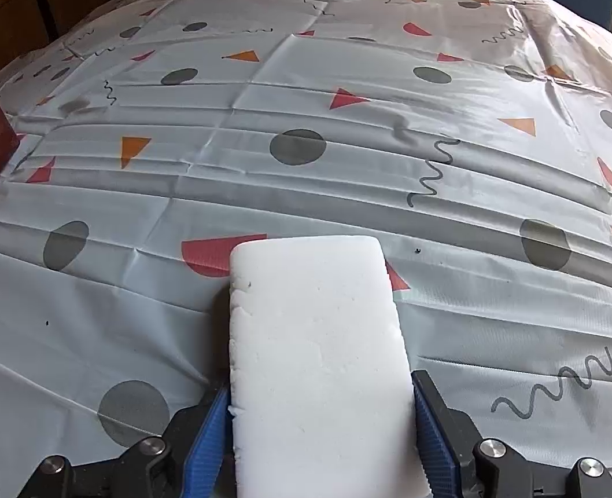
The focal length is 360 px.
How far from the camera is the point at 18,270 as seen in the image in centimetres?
14.6

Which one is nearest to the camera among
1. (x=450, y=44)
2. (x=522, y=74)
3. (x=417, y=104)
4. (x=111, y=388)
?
(x=111, y=388)

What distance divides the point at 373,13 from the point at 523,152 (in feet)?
0.955

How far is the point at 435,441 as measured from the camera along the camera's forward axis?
77mm

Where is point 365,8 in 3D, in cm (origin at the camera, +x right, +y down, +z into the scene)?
(7.1, -30.7, 37.2)

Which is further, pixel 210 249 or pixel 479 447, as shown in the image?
pixel 210 249

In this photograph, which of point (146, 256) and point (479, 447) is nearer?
point (479, 447)

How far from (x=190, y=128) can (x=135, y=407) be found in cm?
16.4

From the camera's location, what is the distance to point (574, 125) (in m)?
0.211

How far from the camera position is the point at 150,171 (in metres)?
0.184

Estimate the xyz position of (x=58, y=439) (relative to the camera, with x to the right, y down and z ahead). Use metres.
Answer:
(-0.099, 0.071, 0.100)

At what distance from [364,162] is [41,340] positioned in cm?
18.1

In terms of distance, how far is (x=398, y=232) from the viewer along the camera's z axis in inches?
6.04

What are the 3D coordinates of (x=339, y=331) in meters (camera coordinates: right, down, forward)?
(0.011, 0.026, 0.110)

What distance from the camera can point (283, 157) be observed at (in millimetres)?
185

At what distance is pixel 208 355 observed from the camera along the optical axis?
0.406 feet

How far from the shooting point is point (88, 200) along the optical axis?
173 millimetres

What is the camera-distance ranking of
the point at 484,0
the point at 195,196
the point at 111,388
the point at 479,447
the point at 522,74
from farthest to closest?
the point at 484,0
the point at 522,74
the point at 195,196
the point at 111,388
the point at 479,447

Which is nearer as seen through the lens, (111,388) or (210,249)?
(111,388)

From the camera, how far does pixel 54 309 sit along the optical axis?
0.438 ft

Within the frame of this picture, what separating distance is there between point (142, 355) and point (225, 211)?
0.075 meters

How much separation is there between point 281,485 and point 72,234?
0.519 ft

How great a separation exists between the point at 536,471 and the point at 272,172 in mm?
167
